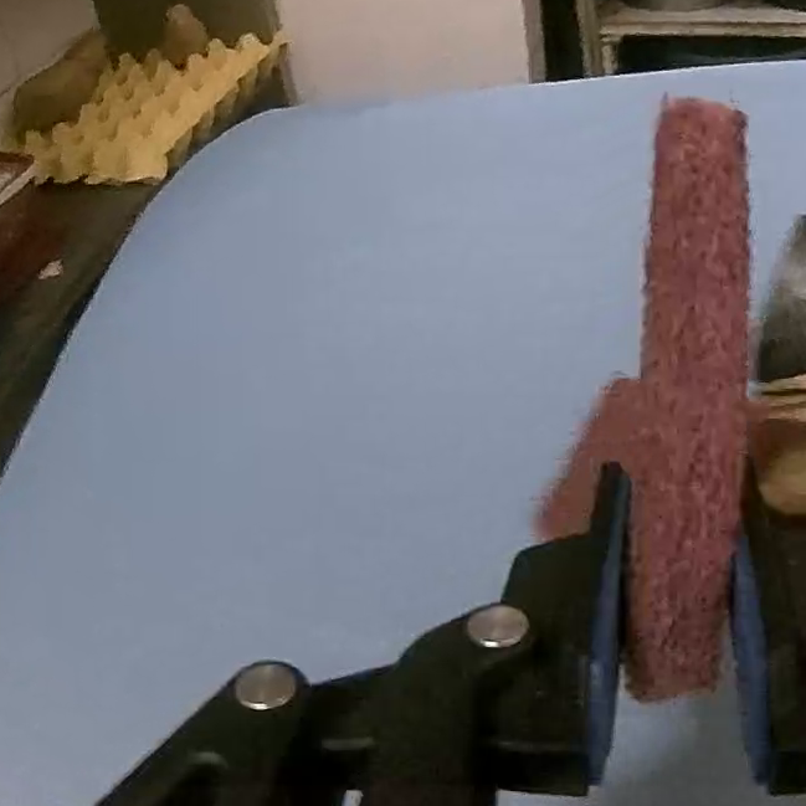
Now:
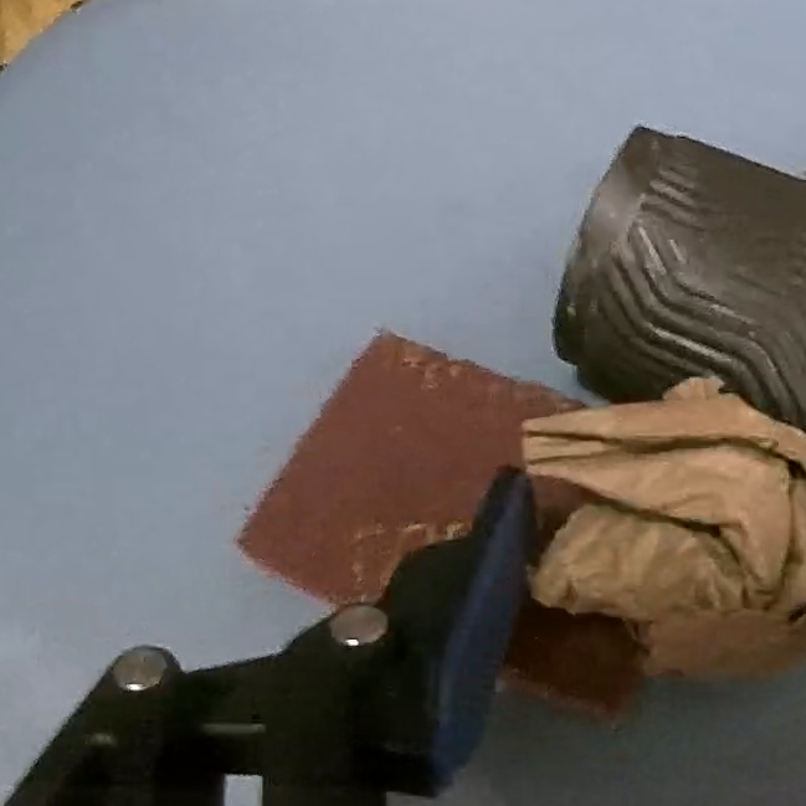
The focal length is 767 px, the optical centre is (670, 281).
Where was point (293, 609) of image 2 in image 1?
hidden
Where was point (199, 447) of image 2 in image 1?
[471, 472]
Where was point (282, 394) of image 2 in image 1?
[535, 429]
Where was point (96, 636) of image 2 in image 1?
[398, 620]
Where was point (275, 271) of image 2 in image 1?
[504, 341]
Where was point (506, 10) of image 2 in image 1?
[641, 129]
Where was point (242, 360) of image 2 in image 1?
[494, 408]
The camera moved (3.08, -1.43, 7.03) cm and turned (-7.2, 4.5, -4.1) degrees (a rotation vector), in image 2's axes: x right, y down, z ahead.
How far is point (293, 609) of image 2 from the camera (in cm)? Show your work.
In image 1: hidden, so can't triangulate
Depth by eye ~ 13.3 cm
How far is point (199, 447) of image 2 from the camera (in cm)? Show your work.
In image 1: (471, 472)
Lens distortion: too large to triangulate
Depth by eye ~ 15.6 cm
